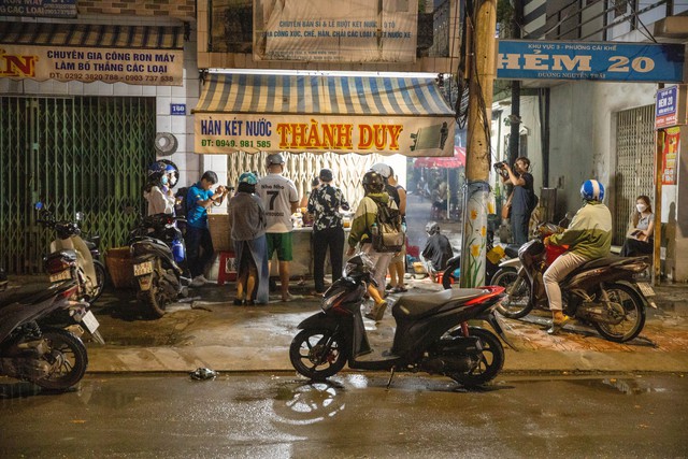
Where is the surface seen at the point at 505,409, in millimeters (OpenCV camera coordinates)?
(1298, 1440, 6180)

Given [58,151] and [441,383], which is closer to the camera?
[441,383]

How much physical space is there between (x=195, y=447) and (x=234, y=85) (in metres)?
7.17

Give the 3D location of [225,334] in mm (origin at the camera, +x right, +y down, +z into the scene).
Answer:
(-1337, 1186, 8672)

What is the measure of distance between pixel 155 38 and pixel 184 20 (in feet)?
2.07

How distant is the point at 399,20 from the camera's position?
11055mm

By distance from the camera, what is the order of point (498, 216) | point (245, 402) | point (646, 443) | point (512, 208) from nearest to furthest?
point (646, 443) → point (245, 402) → point (512, 208) → point (498, 216)

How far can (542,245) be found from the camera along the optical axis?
9.25m

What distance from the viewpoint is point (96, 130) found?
12164 millimetres

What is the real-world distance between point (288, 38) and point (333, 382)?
5.77 meters

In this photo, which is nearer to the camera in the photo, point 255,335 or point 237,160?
point 255,335

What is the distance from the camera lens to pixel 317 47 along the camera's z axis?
10992 millimetres

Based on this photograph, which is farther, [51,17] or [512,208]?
[512,208]

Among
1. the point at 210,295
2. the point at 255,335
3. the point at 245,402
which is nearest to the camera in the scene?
the point at 245,402

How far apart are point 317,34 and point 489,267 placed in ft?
13.6

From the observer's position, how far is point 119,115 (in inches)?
480

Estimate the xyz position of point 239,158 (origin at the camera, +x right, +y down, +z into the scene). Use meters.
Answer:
(-1.72, -1.16, 12.63)

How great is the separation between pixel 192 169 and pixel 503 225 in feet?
30.2

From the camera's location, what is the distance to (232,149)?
10445mm

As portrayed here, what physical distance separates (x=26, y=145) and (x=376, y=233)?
20.4ft

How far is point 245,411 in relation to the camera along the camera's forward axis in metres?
6.07

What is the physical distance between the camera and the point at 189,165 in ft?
39.7

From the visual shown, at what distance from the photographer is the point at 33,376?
6.41 meters
